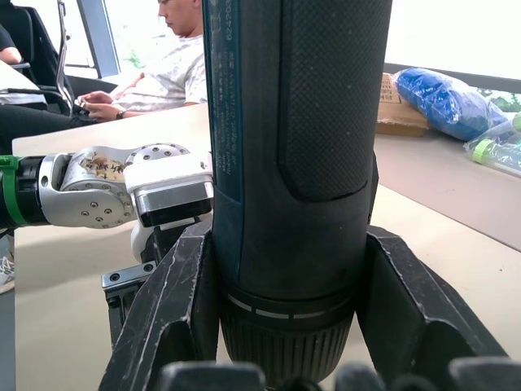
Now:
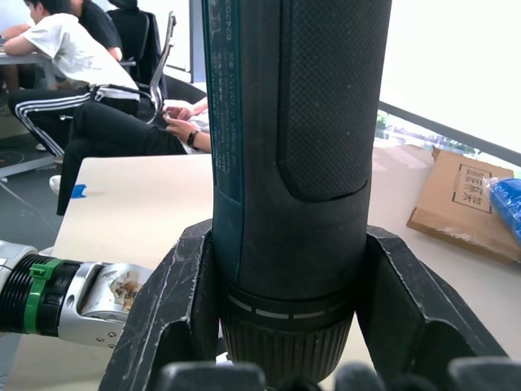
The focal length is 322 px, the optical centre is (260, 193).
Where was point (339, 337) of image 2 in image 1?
on the gripper
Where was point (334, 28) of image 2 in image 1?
on the gripper
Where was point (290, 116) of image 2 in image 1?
on the gripper
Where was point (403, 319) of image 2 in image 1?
on the gripper
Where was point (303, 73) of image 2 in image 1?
on the gripper
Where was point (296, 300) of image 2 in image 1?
on the gripper
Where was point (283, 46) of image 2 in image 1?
on the gripper
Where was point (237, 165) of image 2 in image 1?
on the gripper
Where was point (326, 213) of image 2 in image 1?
on the gripper
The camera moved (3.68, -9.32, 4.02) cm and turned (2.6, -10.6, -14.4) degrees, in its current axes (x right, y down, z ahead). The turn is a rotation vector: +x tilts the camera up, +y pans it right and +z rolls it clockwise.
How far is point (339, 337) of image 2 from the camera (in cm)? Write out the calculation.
In image 1: it moves with the camera, so can't triangulate
Depth ≈ 8.2 cm
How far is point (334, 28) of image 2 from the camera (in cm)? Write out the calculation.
In image 1: it moves with the camera, so can't triangulate
Depth ≈ 5.5 cm
